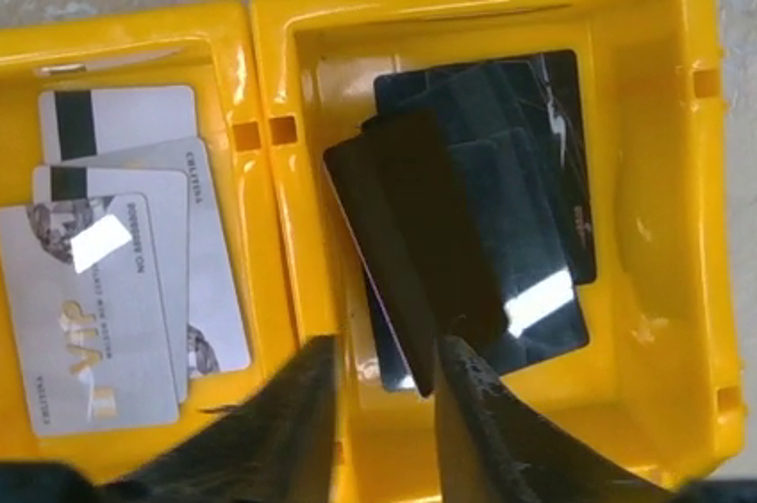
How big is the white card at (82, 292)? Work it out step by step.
Physical span ≈ 8.6 cm
Edges: (69, 202), (104, 431)
Span in the image = √((104 − 69)² + (431 − 202)²) = 232 px
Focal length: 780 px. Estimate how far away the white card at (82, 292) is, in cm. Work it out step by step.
Depth = focal length × physical span ÷ span in the image = 780 × 8.6 ÷ 232 = 28.9 cm
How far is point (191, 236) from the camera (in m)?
0.275
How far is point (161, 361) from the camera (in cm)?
28.1
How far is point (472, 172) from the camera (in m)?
0.276
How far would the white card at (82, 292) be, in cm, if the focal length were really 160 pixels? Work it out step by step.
Depth = focal length × physical span ÷ span in the image = 160 × 8.6 ÷ 232 = 5.9 cm
